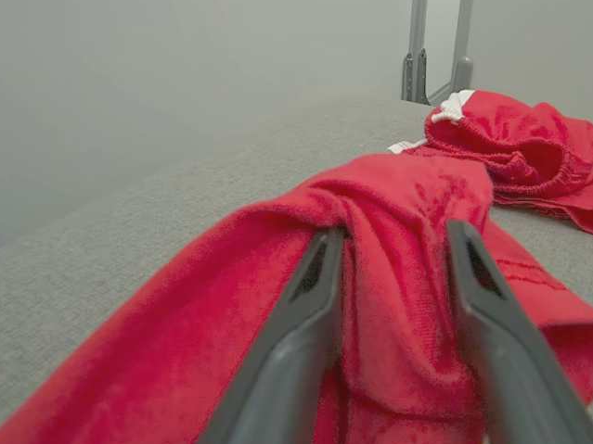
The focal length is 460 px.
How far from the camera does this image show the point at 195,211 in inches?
13.59

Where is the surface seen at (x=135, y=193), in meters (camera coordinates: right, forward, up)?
(-0.119, 0.380, 0.022)

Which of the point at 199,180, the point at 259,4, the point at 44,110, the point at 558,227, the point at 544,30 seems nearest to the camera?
the point at 558,227

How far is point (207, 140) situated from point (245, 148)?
1.208 feet

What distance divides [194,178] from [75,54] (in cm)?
32.2

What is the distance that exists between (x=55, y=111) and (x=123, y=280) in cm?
41.9

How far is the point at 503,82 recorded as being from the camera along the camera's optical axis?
95.4cm

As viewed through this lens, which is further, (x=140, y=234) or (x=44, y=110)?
(x=44, y=110)

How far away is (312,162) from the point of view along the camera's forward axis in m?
0.41

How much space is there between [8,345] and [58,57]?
1.478 ft

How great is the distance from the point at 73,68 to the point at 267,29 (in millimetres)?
318

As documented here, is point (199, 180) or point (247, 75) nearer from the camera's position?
point (199, 180)

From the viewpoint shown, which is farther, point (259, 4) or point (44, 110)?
point (259, 4)

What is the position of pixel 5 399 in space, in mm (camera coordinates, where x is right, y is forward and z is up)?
(-119, 220, -74)

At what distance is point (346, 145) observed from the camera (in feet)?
1.45

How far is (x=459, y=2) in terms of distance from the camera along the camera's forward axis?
94.2 centimetres

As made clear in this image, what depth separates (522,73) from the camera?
36.24 inches

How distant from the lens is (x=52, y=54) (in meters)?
0.59

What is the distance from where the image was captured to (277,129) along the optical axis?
48.9 centimetres

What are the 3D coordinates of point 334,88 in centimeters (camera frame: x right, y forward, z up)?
(8.1, 97.4, 28.6)

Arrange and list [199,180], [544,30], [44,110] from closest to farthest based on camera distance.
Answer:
[199,180], [44,110], [544,30]

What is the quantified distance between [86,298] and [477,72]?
3.180ft

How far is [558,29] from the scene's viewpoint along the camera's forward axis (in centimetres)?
83.4
